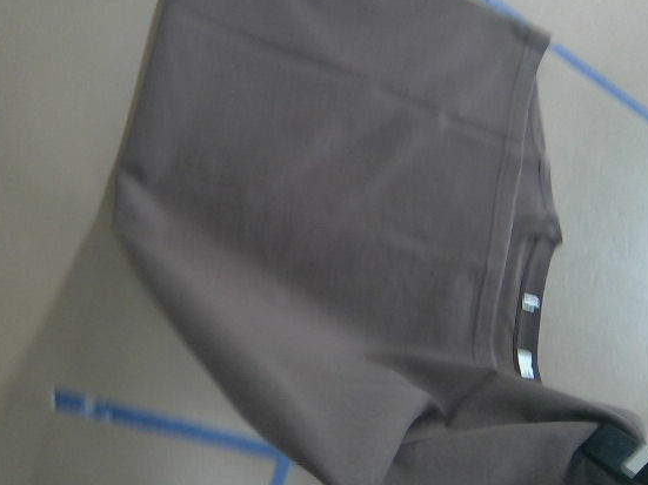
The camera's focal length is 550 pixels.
Point (602, 235) or point (421, 320): which one is nearer the camera? Answer: point (421, 320)
distance from point (374, 130) to point (509, 343) in cm? Answer: 21.9
Depth estimate for point (113, 432), please. I need it in cm. Answer: 33.6
point (151, 31) further from lens than point (509, 343)
(Y/N) Answer: N.
Estimate how far from the lens point (374, 130) is. I need it in cm. Answer: 42.2
